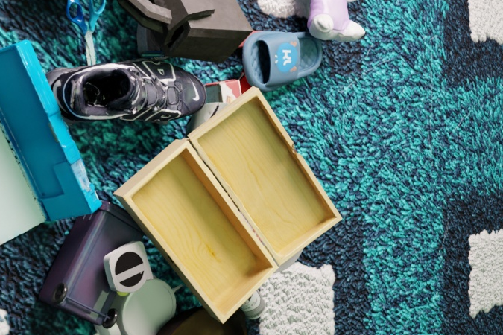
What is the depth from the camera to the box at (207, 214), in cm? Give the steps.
Edge pixels: (165, 258), (298, 152)
Real size parallel to the image plane ~ 24.8 cm
Size in the image = sqrt((298 - 165)**2 + (258 - 152)**2) = 170 px
Focal length ~ 680 px
Distance from the camera = focal length * real size / size in the image = 680 * 24.8 / 170 = 99.2 cm
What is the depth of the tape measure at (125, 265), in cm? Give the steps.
Edge pixels: (120, 246), (134, 292)
Real size parallel to the image plane ~ 6.6 cm
Size in the image = sqrt((134 - 120)**2 + (292 - 246)**2) = 48 px
Distance from the camera = focal length * real size / size in the image = 680 * 6.6 / 48 = 93.5 cm
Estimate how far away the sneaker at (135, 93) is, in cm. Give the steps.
Edge pixels: (51, 89), (205, 89)
Real size parallel to the image plane ~ 21.5 cm
Size in the image = 205 - 51 = 154 px
Distance from the camera = focal length * real size / size in the image = 680 * 21.5 / 154 = 94.9 cm
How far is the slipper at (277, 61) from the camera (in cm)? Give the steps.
Edge pixels: (242, 59), (322, 59)
Real size parallel to the image plane ~ 13.9 cm
Size in the image = 322 - 242 = 80 px
Distance from the camera = focal length * real size / size in the image = 680 * 13.9 / 80 = 118.2 cm
